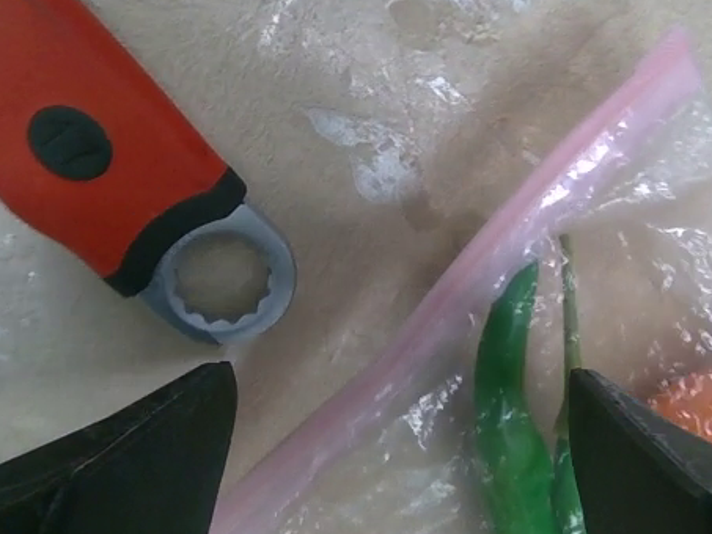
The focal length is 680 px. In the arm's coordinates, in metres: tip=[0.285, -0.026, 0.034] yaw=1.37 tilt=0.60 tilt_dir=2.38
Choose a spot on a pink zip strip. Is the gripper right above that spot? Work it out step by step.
Pink zip strip: pixel (662, 84)
Going straight down, the gripper lands at: (365, 328)
Gap right in the image ≈ 0.077 m
Gap up in the image ≈ 0.059 m
Image right, in the arm's axes = (cos(yaw), sin(yaw)) = (cos(1.37), sin(1.37)) = (0.199, 0.980)
Image up, in the arm's axes = (-sin(yaw), cos(yaw)) = (-0.980, 0.199)
Move = gap right × image right + gap up × image up = 0.077 × (0.199, 0.980) + 0.059 × (-0.980, 0.199) = (-0.042, 0.087) m
Target = tip + move = (0.285, -0.026) + (-0.042, 0.087) = (0.243, 0.061) m
Distance to move = √((-0.042)² + 0.087²) = 0.097 m
Lined up (within 0.02 m)? 0.097 ≥ 0.02, so no
